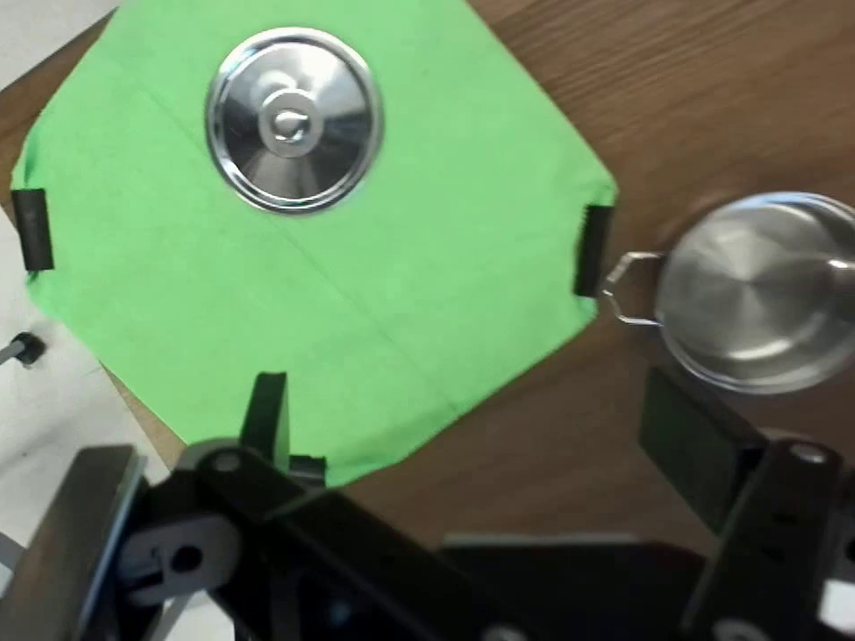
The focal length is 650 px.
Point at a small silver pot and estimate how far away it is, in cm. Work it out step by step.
Position in the image: (779, 272)
Edge pixels: (728, 204), (815, 383)
Size in pixels = sqrt((815 - 728)^2 + (383 - 204)^2) = 199 px
Real size ≈ 10.3 cm
Depth = focal length * real size / size in pixels = 650 * 10.3 / 199 = 33.6 cm
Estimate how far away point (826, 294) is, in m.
0.33
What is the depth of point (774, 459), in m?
0.11
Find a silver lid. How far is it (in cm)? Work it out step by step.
Position in the image: (292, 96)
Edge pixels: (207, 120), (381, 120)
Size in pixels = 381 - 207 = 174 px
Real size ≈ 9.6 cm
Depth = focal length * real size / size in pixels = 650 * 9.6 / 174 = 35.9 cm
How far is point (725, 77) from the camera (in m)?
0.32
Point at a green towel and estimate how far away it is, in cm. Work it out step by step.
Position in the image: (391, 296)
Edge pixels: (116, 374), (495, 41)
Size in pixels = sqrt((495 - 116)^2 + (374 - 41)^2) = 505 px
Real size ≈ 30.1 cm
Depth = focal length * real size / size in pixels = 650 * 30.1 / 505 = 38.7 cm
